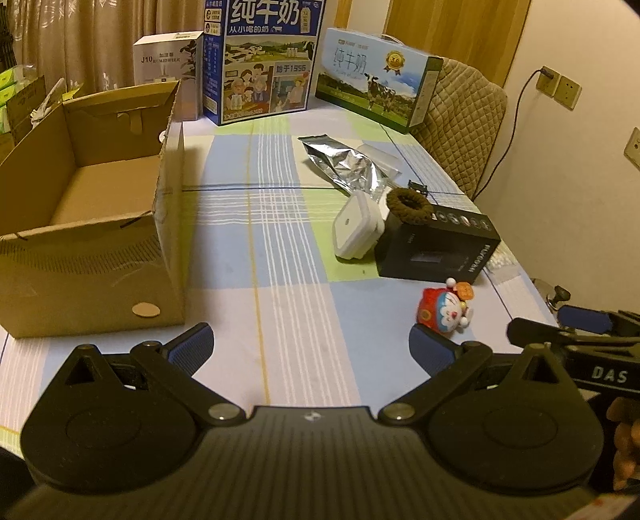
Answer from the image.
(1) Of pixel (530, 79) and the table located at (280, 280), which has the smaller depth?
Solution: the table located at (280, 280)
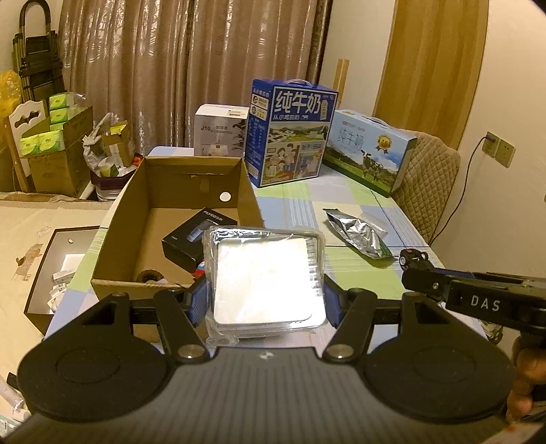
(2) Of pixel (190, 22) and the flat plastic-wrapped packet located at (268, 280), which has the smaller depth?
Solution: the flat plastic-wrapped packet located at (268, 280)
